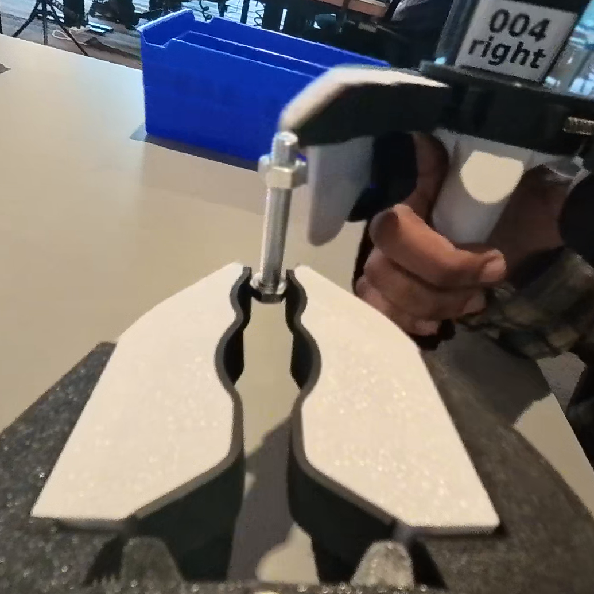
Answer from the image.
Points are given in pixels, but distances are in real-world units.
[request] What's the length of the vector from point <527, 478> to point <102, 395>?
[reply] 7.1cm
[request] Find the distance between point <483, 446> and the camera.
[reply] 7.6cm
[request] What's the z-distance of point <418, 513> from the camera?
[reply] 6.5cm
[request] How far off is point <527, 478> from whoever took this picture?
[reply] 7.2cm
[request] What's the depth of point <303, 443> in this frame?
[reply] 7.4cm
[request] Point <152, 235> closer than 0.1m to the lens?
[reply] No
